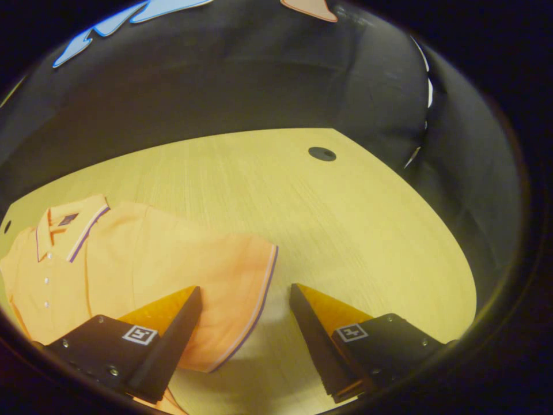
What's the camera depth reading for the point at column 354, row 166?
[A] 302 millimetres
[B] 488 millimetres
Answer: A
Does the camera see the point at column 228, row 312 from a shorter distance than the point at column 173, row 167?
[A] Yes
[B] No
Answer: A
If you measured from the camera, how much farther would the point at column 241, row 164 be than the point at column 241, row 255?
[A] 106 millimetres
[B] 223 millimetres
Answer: A
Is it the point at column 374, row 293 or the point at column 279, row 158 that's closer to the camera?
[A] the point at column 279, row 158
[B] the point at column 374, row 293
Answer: B
